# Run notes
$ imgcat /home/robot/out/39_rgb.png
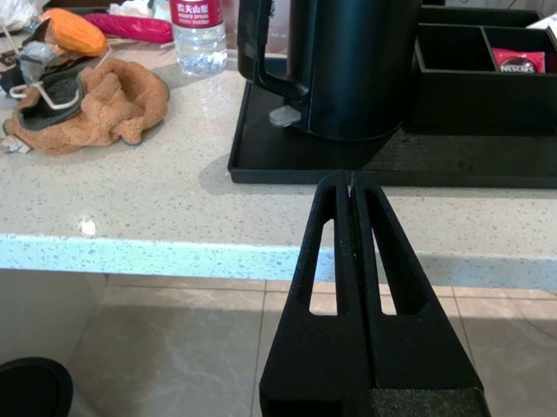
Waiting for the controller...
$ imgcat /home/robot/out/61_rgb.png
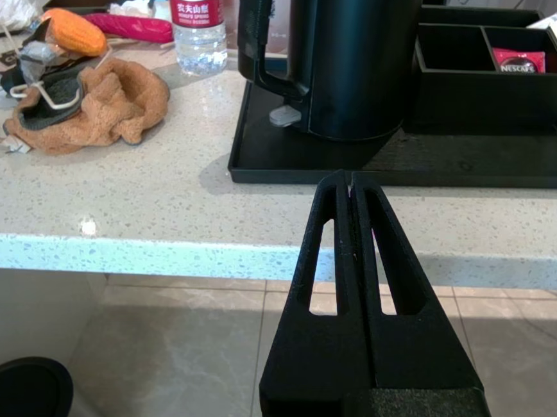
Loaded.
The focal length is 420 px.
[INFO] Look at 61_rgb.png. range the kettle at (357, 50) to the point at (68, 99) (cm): 30.3
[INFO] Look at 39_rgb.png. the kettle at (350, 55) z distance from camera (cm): 38.2
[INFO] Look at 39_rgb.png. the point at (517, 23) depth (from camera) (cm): 48.5
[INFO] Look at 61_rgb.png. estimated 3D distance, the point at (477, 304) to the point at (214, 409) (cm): 87.7
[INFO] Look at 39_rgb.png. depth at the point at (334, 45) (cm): 37.8
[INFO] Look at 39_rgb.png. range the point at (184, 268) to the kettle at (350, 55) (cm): 24.5
